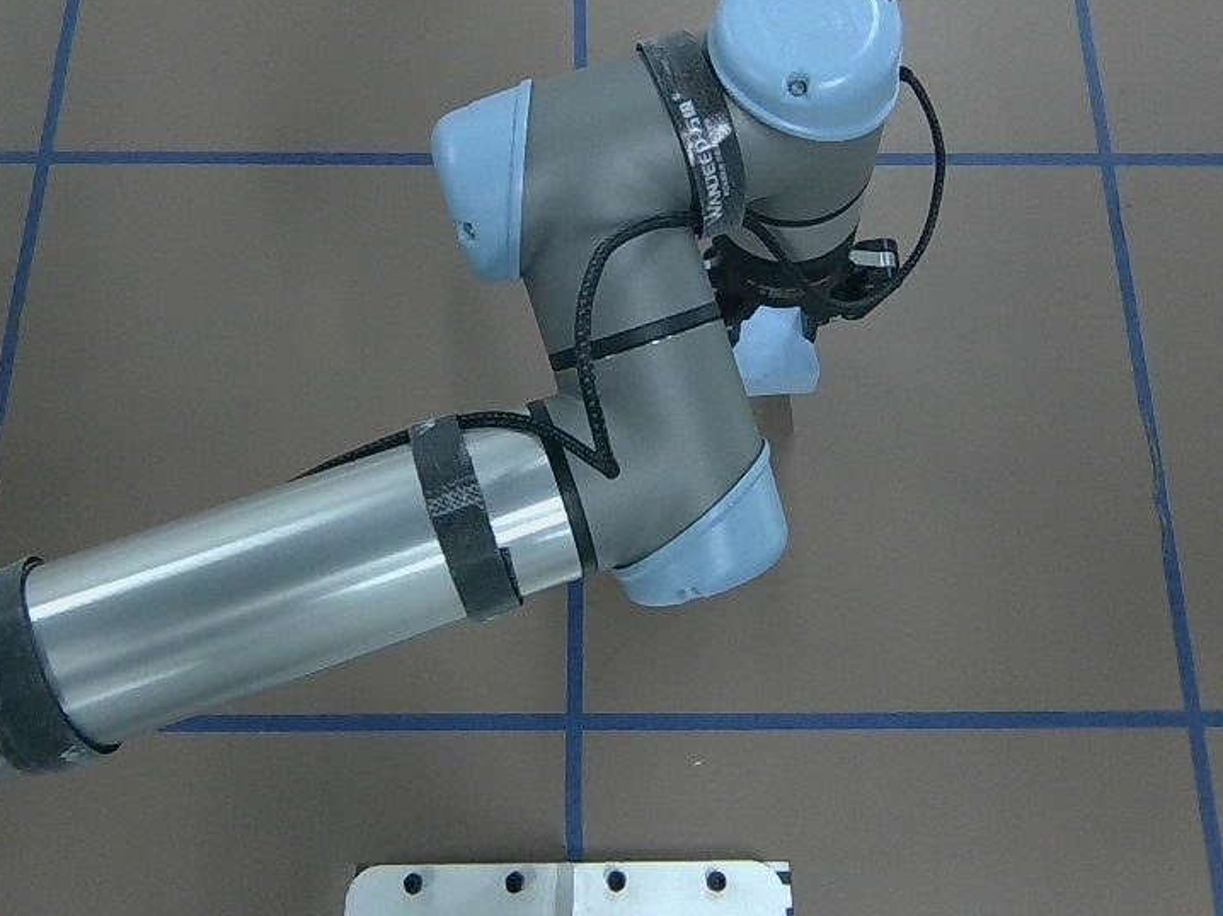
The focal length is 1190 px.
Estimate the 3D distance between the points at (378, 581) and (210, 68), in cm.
59.9
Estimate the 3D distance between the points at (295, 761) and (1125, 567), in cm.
55.5
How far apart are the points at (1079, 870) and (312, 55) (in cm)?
77.8
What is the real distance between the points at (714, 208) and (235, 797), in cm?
50.7
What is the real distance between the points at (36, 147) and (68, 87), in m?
0.05
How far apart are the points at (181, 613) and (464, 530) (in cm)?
10.7
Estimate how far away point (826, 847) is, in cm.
73.4
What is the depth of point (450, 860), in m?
0.72
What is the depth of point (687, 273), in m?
0.48
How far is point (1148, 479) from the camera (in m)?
0.82
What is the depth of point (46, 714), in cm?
43.0
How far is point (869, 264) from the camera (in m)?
0.68
